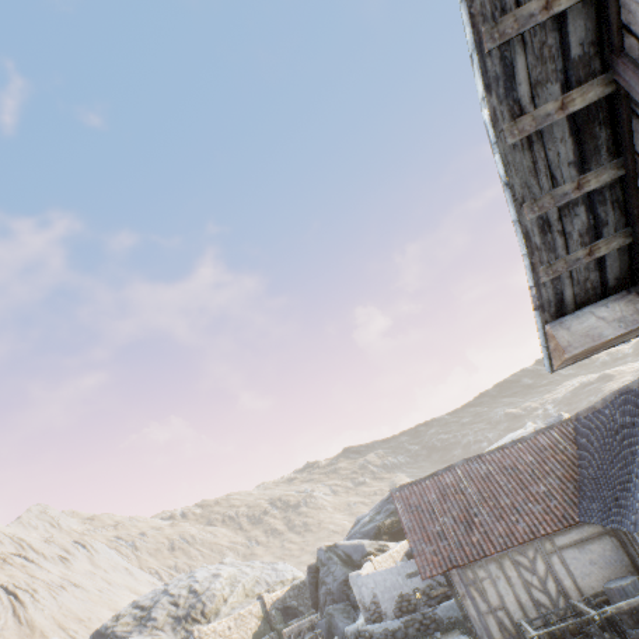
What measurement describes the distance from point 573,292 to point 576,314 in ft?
0.49

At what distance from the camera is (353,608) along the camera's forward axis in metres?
27.4

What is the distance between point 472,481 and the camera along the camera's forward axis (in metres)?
17.8

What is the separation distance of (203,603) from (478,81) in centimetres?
3976

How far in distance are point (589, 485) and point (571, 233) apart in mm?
14862

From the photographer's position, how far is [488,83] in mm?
2508

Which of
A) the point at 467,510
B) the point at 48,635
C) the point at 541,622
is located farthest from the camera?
the point at 48,635

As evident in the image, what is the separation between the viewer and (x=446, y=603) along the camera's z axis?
19596mm

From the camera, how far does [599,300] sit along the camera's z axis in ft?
10.4

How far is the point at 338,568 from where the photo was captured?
30465mm

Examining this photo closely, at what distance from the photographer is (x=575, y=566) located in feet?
47.5

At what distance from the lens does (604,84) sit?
259cm

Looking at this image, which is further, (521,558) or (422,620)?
(422,620)

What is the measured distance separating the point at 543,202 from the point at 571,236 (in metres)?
0.32

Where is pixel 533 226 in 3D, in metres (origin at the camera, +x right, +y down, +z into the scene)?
(1.26, -0.54, 2.87)

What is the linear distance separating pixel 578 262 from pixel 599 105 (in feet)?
2.89

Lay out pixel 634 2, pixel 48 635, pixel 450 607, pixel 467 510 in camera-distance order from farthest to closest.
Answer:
1. pixel 48 635
2. pixel 450 607
3. pixel 467 510
4. pixel 634 2

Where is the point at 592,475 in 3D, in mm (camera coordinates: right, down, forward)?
(8515, 5038, 14773)

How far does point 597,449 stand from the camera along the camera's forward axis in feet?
48.8

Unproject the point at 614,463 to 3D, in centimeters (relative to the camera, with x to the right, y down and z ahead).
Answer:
(818, 412, 1318)

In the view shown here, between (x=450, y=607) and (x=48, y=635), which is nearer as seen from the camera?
(x=450, y=607)

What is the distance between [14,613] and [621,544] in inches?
2472
